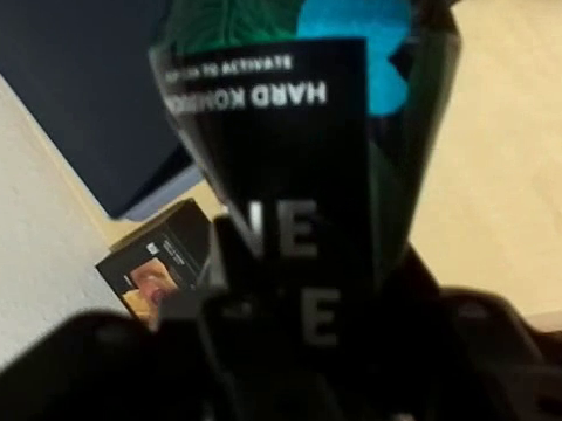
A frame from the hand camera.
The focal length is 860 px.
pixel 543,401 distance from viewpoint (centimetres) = 10.4
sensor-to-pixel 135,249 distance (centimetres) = 86.2
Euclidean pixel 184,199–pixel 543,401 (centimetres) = 76.1
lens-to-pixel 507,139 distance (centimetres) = 64.5
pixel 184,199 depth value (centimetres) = 85.4
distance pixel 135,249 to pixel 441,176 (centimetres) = 32.7
